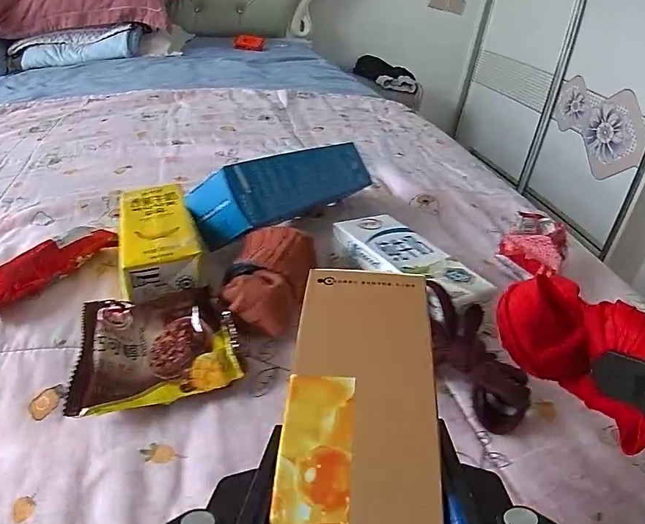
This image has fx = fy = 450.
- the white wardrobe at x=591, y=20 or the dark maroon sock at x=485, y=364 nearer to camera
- the dark maroon sock
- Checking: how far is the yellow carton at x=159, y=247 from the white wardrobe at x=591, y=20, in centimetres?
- 189.9 cm
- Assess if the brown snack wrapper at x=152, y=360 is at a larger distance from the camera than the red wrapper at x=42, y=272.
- no
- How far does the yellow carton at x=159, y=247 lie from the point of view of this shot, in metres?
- 0.251 m
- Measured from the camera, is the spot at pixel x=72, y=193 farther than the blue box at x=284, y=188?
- yes
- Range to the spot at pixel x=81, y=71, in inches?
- 42.2 in
